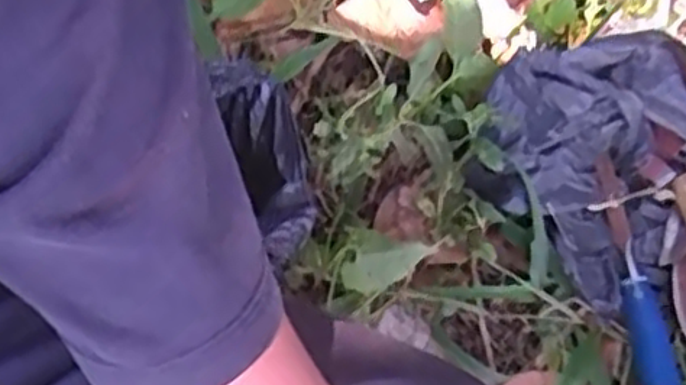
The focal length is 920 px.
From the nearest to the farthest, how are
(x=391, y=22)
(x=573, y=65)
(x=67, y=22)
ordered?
(x=67, y=22), (x=573, y=65), (x=391, y=22)

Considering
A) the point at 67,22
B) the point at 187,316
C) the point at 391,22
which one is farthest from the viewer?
the point at 391,22

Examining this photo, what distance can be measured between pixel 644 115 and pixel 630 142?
0.072ft

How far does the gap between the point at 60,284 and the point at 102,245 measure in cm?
1.9

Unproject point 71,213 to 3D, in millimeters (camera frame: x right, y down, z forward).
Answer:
(-78, 6, 260)

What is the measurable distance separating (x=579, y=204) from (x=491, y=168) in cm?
8.1

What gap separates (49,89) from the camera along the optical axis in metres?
0.25

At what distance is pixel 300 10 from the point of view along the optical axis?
668mm

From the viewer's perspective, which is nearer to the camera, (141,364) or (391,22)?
(141,364)

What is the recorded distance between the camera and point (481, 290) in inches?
24.89

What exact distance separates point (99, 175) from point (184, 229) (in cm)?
3.0

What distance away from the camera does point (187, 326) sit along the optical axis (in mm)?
278

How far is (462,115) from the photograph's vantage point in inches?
23.06

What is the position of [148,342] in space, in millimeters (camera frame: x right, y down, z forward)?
(-59, 46, 276)

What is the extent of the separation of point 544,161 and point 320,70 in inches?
7.30

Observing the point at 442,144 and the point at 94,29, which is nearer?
the point at 94,29

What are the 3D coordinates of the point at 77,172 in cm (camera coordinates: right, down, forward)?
(-7.5, -0.5, 25.6)

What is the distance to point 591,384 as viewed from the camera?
2.009ft

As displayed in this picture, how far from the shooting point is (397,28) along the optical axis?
69.8 cm

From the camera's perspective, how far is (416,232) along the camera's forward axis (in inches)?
25.14

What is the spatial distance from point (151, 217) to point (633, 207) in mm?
446

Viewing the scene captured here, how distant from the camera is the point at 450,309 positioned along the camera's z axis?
62.4cm

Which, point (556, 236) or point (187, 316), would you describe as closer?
point (187, 316)
